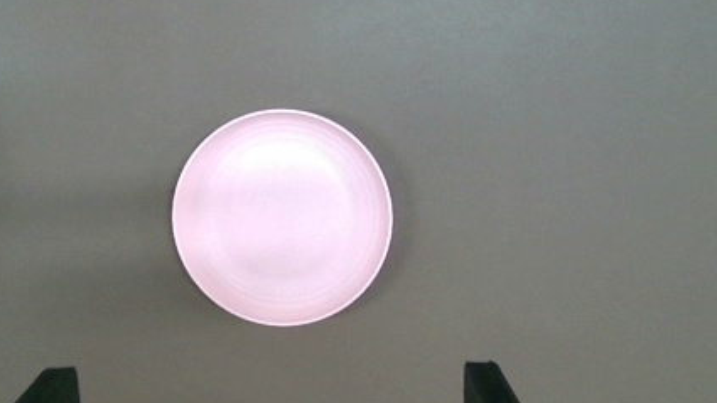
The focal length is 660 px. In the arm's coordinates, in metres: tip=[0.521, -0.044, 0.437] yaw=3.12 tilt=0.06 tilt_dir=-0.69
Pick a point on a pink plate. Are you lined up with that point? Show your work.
Pink plate: at (280, 216)
Going straight down, the gripper lands at: (324, 170)
Gap right in the picture ~ -0.040 m
Gap up in the picture ~ -0.042 m
Picture right, in the arm's axes = (cos(yaw), sin(yaw)) = (cos(3.12), sin(3.12)) = (-1.000, 0.022)
Picture up, in the arm's axes = (-sin(yaw), cos(yaw)) = (-0.022, -1.000)
Move = gap right * picture right + gap up * picture up = -0.040 * (-1.000, 0.022) + (-0.042) * (-0.022, -1.000) = (0.041, 0.041) m
Target = tip + move = (0.521, -0.044) + (0.041, 0.041) = (0.562, -0.003) m
Distance to move = sqrt(0.041**2 + 0.041**2) = 0.058 m
Lined up (within 0.02 m)? 0.058 >= 0.02, so no
